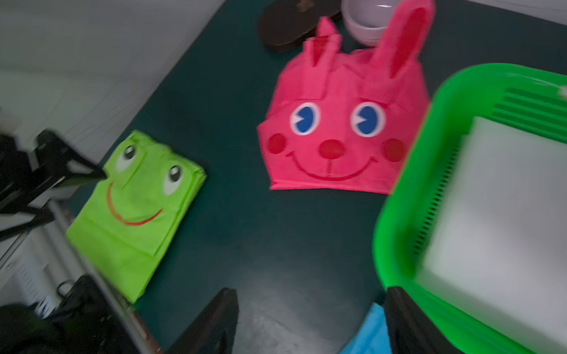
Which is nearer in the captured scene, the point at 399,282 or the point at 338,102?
the point at 399,282

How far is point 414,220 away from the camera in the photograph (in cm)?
27.1

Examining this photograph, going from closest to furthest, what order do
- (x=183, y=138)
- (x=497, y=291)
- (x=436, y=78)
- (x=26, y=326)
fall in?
1. (x=497, y=291)
2. (x=26, y=326)
3. (x=436, y=78)
4. (x=183, y=138)

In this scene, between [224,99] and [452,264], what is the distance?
0.458 metres

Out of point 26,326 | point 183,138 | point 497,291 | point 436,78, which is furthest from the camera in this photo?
point 183,138

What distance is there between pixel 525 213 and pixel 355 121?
0.745 ft

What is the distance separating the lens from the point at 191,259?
1.320 ft

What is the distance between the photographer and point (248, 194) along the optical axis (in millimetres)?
406

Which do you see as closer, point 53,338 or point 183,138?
point 53,338

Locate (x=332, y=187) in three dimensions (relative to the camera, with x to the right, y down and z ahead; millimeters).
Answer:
(77, 15, 358)

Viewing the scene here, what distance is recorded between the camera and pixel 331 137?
369 millimetres

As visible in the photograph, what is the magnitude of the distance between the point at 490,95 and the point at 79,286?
2.237ft

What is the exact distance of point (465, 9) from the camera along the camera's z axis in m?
0.381

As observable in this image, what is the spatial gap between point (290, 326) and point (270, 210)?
0.155 m

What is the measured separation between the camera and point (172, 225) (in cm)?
41.1

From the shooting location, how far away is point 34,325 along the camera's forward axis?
0.305 metres

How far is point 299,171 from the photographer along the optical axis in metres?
0.378

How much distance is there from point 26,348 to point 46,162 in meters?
0.203

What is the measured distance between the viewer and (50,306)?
1.525 feet

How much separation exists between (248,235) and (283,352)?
15.8 centimetres

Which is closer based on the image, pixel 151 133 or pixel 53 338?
pixel 53 338

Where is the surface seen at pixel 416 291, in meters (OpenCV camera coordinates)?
(0.130, 0.104, 0.220)

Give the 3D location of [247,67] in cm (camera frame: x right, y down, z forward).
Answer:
(-7.4, -21.7, 49.9)
